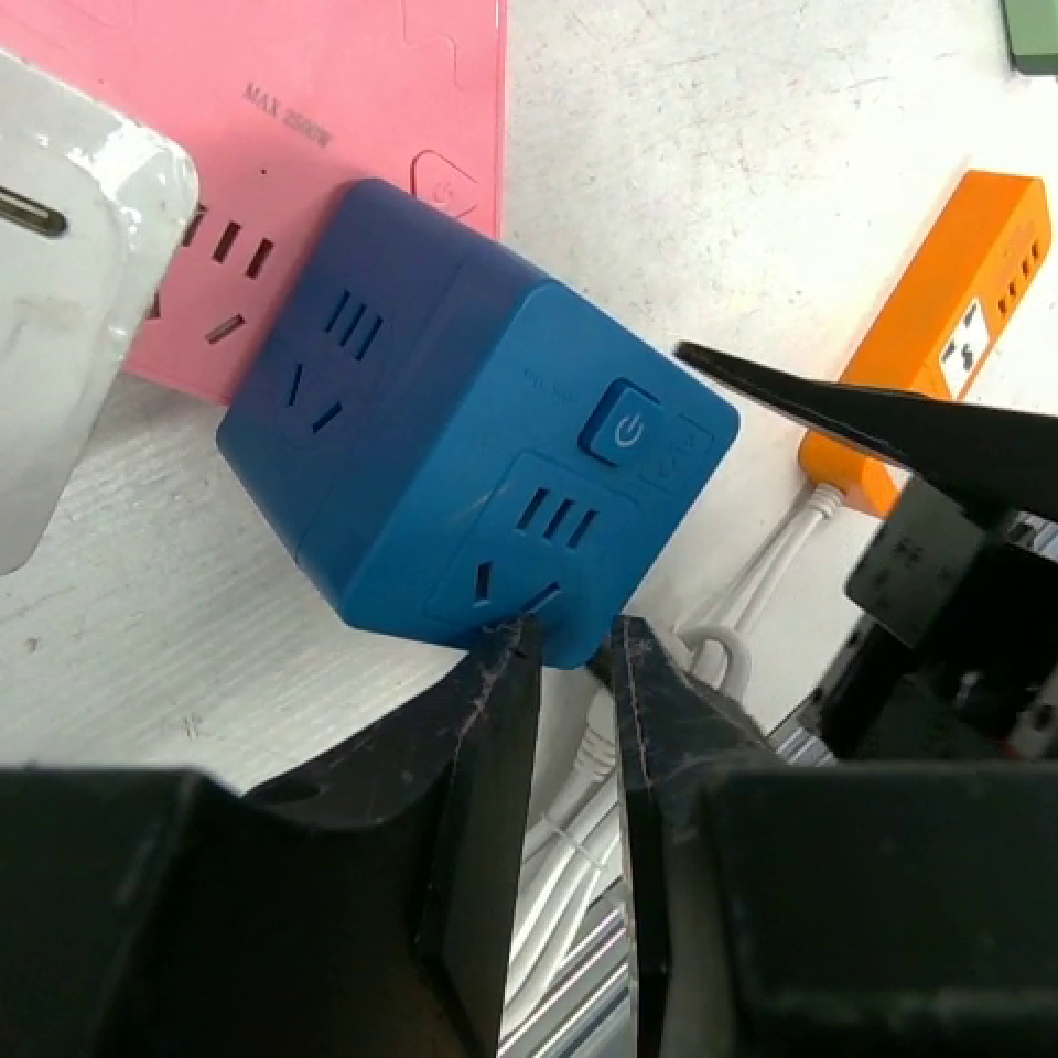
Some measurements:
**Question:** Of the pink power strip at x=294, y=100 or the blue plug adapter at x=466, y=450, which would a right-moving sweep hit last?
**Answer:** The blue plug adapter.

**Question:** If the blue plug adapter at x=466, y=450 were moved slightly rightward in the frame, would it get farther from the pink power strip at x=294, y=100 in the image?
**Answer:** Yes.

